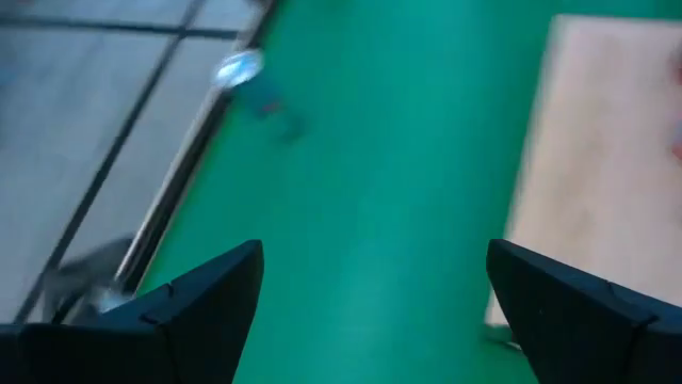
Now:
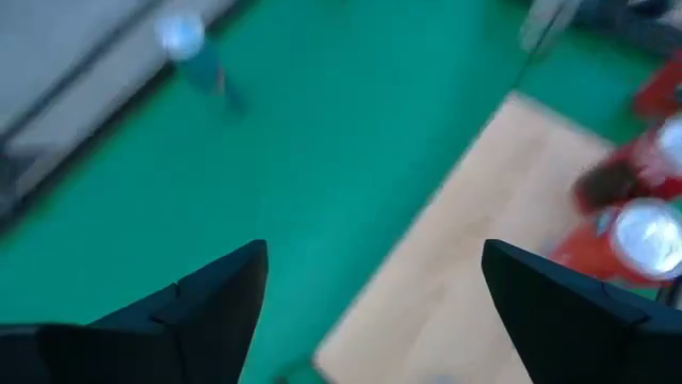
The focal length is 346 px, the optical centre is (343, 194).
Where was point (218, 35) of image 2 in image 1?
hidden
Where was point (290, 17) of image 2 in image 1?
[313, 38]
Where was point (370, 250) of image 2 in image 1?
[491, 212]
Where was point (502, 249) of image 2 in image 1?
on the gripper
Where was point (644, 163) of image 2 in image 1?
out of view
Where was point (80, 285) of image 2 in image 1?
hidden
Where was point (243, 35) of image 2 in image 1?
[277, 69]
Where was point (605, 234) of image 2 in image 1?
out of view
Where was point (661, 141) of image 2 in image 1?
out of view
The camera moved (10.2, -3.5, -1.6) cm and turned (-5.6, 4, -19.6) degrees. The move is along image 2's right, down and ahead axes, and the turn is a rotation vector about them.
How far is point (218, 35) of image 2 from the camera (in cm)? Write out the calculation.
In image 1: hidden, so can't triangulate
Depth ≈ 56.9 cm
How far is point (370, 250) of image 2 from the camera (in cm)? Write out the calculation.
In image 1: (491, 212)
Lens distortion: small
With the camera's turn undone = (491, 212) rotated by (5.6, -4, 19.6) degrees = (454, 222)
Disparity in x = 454 - 370 = 84 px
Pixels from centre = 454 - 343 = 111 px
Depth = (focal length · move right - pixels from centre · move ahead) / disparity = (346 · 10.2 - 111 · (-1.6)) / 84 = (3529.2 - (-177.6)) / 84 = 3706.8 / 84 = 44.1 cm
